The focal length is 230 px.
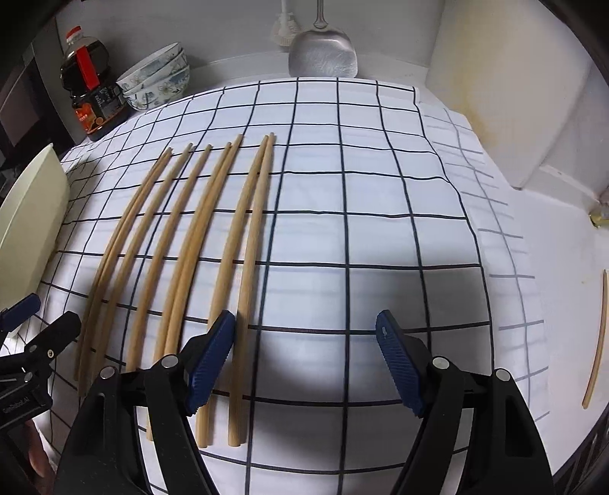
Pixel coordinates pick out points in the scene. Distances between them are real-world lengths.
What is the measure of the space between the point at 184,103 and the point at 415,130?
11.25 inches

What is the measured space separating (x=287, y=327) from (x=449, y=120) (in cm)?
28.7

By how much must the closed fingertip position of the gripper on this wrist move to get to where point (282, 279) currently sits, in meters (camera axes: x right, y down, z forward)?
(-0.014, -0.025, 0.004)

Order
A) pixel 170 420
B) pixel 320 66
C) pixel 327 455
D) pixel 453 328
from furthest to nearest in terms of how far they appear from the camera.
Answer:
pixel 320 66
pixel 453 328
pixel 327 455
pixel 170 420

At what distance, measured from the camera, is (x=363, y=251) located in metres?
0.139

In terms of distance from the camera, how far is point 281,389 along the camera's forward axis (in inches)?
4.12

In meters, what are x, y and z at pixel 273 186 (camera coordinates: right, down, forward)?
(-0.024, -0.054, 0.166)

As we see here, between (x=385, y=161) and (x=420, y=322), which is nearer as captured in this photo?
(x=420, y=322)

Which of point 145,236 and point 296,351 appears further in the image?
point 145,236

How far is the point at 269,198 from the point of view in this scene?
0.529ft

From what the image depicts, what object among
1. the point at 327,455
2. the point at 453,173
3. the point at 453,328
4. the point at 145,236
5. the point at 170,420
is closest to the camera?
the point at 170,420

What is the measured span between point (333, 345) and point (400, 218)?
0.311ft

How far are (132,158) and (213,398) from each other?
10.68 inches

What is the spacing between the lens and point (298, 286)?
0.430 feet

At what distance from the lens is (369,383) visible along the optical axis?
0.104 m

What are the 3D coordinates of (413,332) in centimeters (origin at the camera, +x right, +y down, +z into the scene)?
(5.9, 4.0, 11.5)

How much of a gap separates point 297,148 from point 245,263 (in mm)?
114

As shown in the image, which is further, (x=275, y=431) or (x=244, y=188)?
(x=244, y=188)

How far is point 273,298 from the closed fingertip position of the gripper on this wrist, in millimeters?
24

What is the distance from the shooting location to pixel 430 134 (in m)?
0.202

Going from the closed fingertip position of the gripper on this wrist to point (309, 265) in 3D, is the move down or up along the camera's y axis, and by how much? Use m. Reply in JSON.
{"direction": "up", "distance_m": 0.033}

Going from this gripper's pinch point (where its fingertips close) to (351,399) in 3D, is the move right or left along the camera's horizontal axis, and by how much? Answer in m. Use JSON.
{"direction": "right", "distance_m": 0.022}

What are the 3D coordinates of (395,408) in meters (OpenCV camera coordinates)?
(0.046, 0.076, 0.096)

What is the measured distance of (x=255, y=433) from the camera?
9.2cm

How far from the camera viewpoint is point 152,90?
21.2 centimetres

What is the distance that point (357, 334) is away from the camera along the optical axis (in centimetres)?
11.7

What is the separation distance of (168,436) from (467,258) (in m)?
0.178
